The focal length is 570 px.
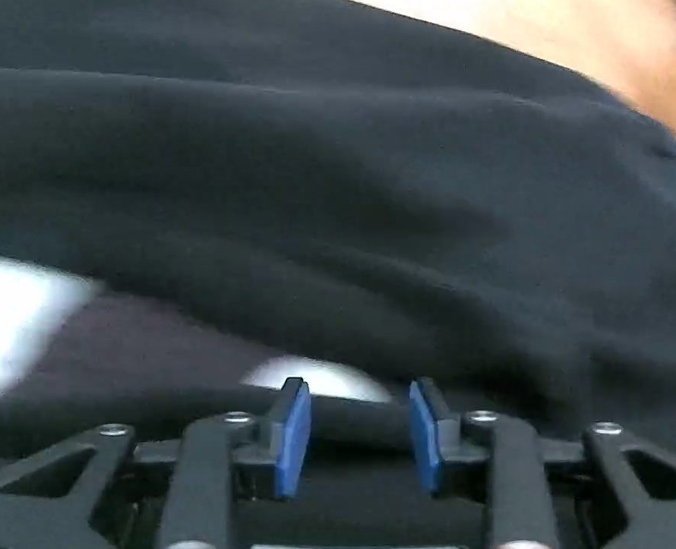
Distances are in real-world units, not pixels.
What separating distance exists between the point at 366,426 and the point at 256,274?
2.94 inches

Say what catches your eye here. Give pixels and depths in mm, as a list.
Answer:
- black garment (273,156): 236 mm

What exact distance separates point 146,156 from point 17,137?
58 millimetres

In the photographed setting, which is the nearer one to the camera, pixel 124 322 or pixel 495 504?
pixel 495 504

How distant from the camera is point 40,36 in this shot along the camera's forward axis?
0.239 meters

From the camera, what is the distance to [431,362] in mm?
236

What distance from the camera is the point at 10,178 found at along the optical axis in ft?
0.662

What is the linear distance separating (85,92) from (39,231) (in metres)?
0.061

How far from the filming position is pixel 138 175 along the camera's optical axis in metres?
0.220

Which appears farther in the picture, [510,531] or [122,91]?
[122,91]

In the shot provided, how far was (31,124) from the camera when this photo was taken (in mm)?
204

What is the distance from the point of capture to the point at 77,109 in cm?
21.0

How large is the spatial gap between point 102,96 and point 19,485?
18.0cm

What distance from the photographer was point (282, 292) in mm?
228

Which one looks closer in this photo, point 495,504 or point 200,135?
point 495,504

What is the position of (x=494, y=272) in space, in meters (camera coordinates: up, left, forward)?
(0.001, -0.074, 0.261)

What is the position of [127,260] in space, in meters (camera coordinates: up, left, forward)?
(0.006, 0.084, 0.214)

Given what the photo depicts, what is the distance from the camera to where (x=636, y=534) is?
0.062 m
